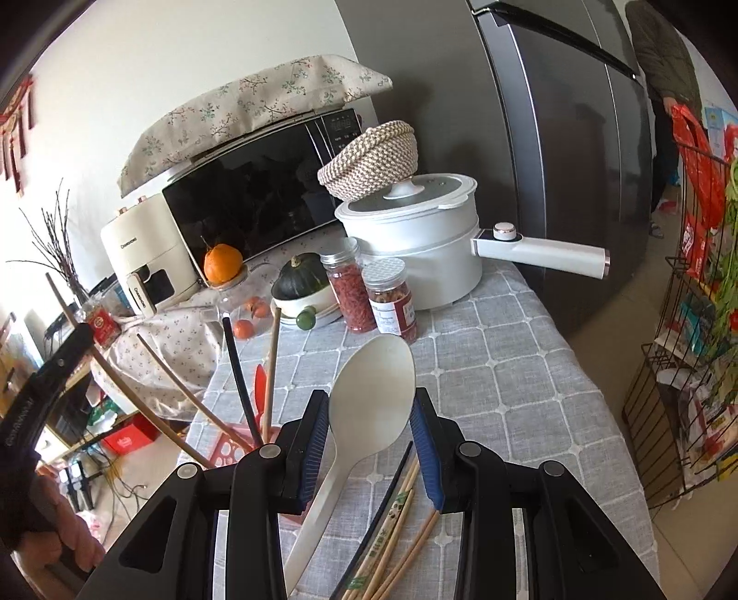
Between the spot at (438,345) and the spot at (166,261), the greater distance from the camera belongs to the spot at (166,261).
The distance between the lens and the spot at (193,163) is four hundred fifteen millimetres.
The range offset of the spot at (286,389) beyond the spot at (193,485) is three hundred forty-seven millimetres.
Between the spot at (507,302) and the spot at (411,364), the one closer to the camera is the spot at (411,364).
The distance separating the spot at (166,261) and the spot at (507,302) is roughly seven hundred thirty-three millimetres.
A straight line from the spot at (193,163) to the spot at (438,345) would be five hundred sixty-seven millimetres long.
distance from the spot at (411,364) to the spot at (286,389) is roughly three hundred twenty-two millimetres
